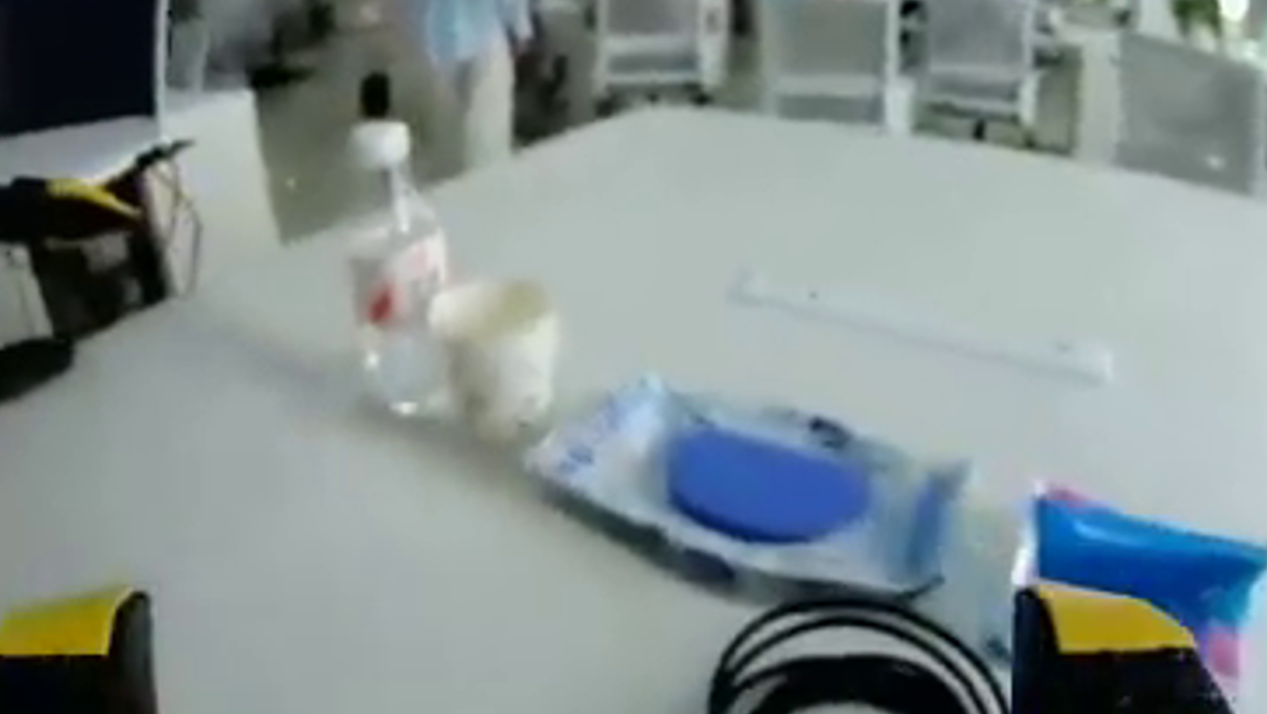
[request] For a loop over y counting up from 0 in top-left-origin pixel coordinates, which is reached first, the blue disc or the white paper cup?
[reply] the white paper cup
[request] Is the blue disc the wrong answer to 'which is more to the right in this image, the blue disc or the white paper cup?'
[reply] no
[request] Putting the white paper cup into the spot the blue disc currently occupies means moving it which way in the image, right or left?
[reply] right
